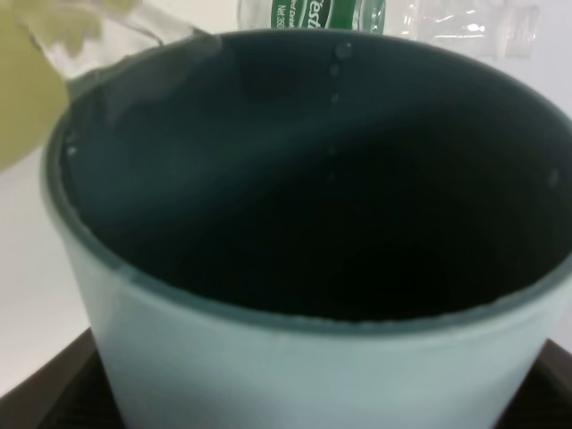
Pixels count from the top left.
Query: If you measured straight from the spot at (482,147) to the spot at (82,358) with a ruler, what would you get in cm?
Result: 8.1 cm.
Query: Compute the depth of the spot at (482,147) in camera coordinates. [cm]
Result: 10.3 cm.
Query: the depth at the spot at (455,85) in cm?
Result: 10.6 cm.
